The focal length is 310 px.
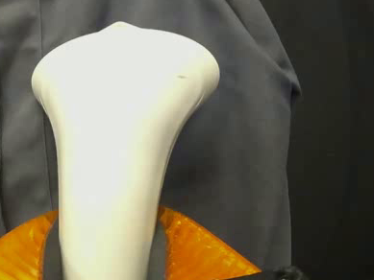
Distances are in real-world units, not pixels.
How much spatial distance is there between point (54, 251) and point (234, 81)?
0.150 metres

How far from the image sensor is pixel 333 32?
2.821 ft

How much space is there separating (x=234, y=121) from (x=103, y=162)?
0.347ft

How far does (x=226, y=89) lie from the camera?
0.649 feet

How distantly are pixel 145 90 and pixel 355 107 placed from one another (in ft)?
3.076

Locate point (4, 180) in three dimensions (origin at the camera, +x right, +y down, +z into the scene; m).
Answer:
(-0.121, 0.038, 0.189)

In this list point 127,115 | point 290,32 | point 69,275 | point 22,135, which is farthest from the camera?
point 290,32

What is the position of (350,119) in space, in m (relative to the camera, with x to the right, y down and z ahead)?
(0.522, -0.043, 0.902)

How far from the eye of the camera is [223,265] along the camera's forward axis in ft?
0.334

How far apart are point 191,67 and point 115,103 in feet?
0.134

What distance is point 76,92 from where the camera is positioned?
0.121 metres

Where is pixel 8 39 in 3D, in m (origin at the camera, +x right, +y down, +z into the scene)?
(-0.122, -0.078, 0.182)

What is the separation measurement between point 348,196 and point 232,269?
99.7 centimetres

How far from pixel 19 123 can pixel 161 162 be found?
12.0 centimetres

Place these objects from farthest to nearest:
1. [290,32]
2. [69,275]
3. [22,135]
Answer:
[290,32]
[22,135]
[69,275]

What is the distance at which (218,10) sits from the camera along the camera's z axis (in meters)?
0.194

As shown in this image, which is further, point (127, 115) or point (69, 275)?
point (127, 115)

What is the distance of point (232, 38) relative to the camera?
192mm

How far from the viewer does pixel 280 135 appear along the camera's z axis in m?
0.190

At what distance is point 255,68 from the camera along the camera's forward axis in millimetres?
189

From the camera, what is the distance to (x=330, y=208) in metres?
0.932

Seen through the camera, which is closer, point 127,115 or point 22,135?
point 127,115

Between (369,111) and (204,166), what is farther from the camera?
(369,111)
